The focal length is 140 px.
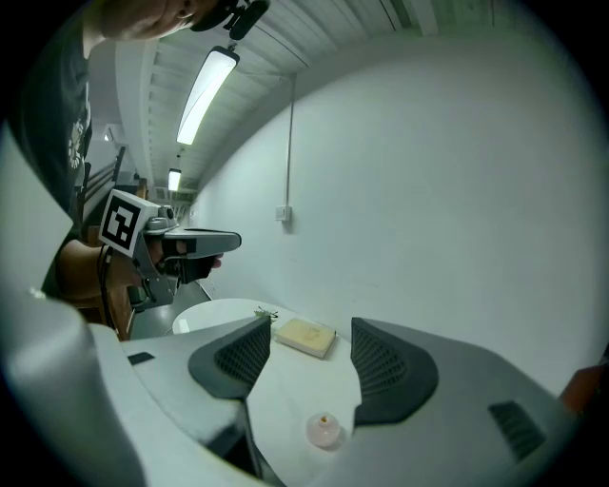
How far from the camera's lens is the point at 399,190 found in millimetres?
452

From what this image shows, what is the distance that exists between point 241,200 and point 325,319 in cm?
118.1

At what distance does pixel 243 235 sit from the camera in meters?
1.191

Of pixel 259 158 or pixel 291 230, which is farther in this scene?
pixel 259 158

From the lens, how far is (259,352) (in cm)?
7.9

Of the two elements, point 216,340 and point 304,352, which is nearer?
point 216,340

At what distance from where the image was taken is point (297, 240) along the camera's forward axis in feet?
2.552

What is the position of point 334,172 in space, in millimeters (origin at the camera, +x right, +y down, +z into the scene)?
(135, -335, 622)

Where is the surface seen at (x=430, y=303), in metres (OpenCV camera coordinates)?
(0.430, 0.205, 0.381)

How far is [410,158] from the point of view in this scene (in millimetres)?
412

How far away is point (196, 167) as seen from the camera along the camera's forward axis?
234.6 cm

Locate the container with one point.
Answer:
(323, 431)

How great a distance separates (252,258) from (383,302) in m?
0.938

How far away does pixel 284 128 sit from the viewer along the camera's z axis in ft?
2.790

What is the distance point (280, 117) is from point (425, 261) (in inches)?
50.71

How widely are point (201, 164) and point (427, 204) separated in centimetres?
338.9

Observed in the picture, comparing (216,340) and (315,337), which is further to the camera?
(315,337)

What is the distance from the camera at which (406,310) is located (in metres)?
0.433
